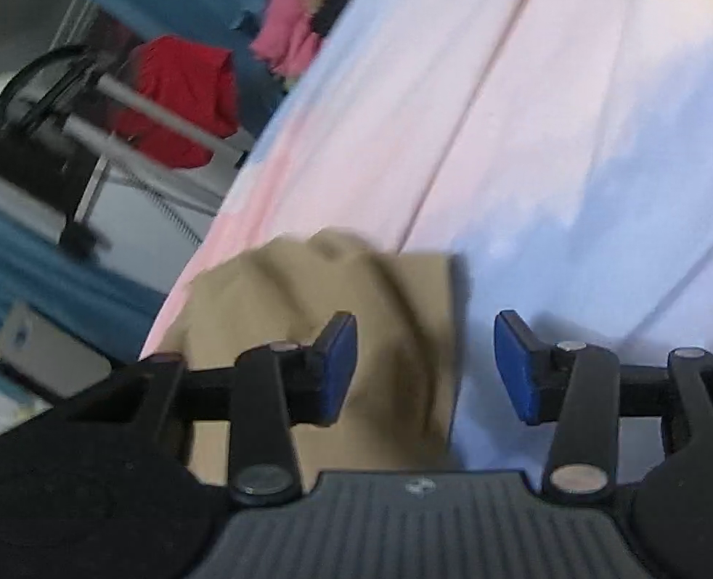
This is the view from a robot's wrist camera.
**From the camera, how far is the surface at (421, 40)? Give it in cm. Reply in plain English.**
The distance between the lens and the surface at (421, 40) is 29.9 cm.

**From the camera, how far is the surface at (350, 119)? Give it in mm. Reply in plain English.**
In this image, the depth of the surface at (350, 119) is roughly 321 mm.

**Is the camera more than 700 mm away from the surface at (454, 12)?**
No

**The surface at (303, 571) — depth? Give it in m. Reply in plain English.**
The estimated depth of the surface at (303, 571) from the camera is 0.051 m.

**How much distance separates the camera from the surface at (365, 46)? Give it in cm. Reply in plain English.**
Measured from the camera, the surface at (365, 46) is 36.1 cm away.

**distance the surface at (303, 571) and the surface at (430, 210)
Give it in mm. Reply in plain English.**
Going straight from the surface at (303, 571) to the surface at (430, 210) covers 208 mm.

